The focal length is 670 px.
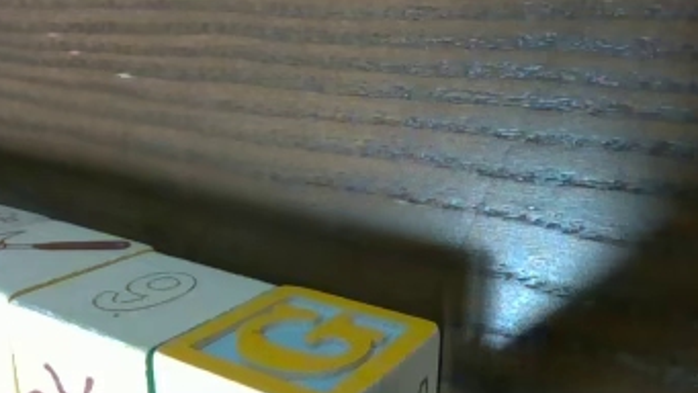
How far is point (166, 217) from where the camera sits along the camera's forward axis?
0.128 meters

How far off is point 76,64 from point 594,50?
9.7 centimetres

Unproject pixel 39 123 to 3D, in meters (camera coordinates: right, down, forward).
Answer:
(-0.062, -0.014, 0.143)

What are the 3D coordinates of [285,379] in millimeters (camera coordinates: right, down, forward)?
(-8, 23, 82)

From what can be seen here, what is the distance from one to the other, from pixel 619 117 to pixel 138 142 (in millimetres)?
86

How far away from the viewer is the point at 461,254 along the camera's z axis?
0.310 feet

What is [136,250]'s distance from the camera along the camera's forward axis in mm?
128

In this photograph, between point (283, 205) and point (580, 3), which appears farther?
point (283, 205)

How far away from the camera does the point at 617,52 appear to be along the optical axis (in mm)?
78

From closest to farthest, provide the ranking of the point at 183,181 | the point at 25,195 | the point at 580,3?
the point at 580,3 < the point at 183,181 < the point at 25,195

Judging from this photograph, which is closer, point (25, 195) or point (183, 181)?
point (183, 181)

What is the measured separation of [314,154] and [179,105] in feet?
0.096

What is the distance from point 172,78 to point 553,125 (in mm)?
67

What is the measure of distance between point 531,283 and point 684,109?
0.030 metres

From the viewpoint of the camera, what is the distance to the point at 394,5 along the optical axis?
93mm

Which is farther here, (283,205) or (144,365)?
(283,205)

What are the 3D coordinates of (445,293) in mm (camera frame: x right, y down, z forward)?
(15, 15, 97)

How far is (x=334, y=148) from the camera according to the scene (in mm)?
103

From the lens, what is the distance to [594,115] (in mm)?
80

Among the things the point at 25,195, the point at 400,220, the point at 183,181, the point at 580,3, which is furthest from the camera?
the point at 25,195

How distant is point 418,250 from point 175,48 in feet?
0.179

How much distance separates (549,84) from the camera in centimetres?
8.3

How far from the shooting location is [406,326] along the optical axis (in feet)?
0.315
